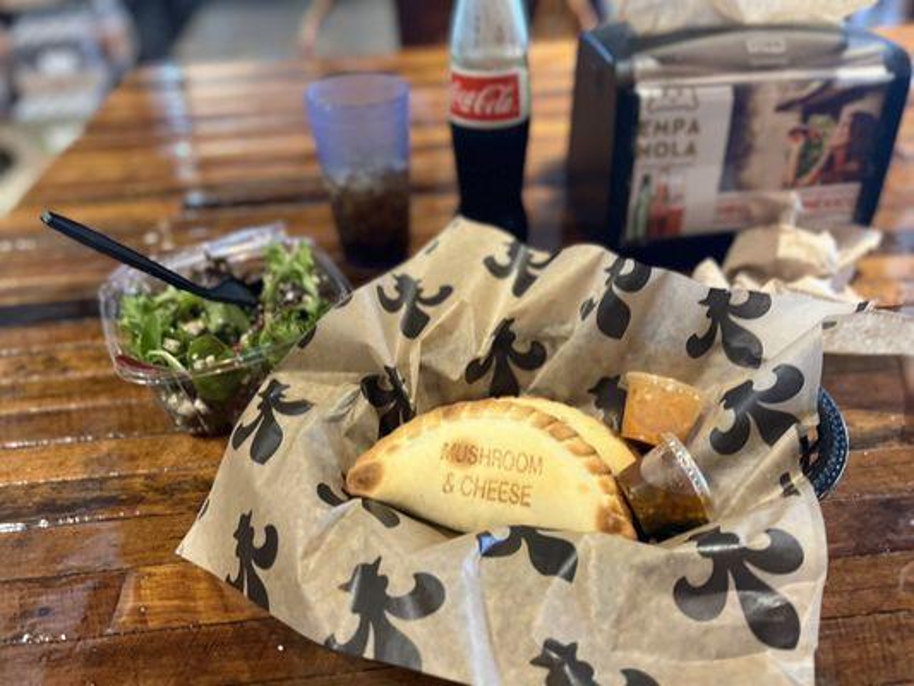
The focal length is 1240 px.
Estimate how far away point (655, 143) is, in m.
0.843
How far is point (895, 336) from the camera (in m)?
0.715
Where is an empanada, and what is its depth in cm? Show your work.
Pixel: (494, 470)
Opposite edges: (360, 457), (618, 487)
Size in the image = √((618 − 360)² + (487 − 457)²) = 260 px
Physical size ≈ 14.2 cm
Depth = focal length × physical size / size in the image = 1240 × 14.2 / 260 = 67.7 cm
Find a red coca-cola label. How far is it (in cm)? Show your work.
Pixel: (489, 98)
Opposite edges: (451, 98), (525, 96)
Size in the image = √((525 − 451)² + (98 − 96)²) = 74 px
Physical size ≈ 5.1 cm
Depth = focal length × physical size / size in the image = 1240 × 5.1 / 74 = 85.5 cm
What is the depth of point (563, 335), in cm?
75.5
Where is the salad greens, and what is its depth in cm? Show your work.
Pixel: (225, 324)
Opposite edges: (131, 352), (319, 292)
Size in the image = √((319 − 131)² + (352 − 292)²) = 197 px
Physical size ≈ 12.7 cm
Depth = focal length × physical size / size in the image = 1240 × 12.7 / 197 = 79.9 cm
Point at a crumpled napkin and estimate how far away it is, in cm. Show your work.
Pixel: (793, 261)
Opposite edges: (695, 268), (878, 244)
Size in the image = √((878 − 695)² + (268 − 244)²) = 185 px
Physical size ≈ 12.7 cm
Depth = focal length × physical size / size in the image = 1240 × 12.7 / 185 = 85.1 cm
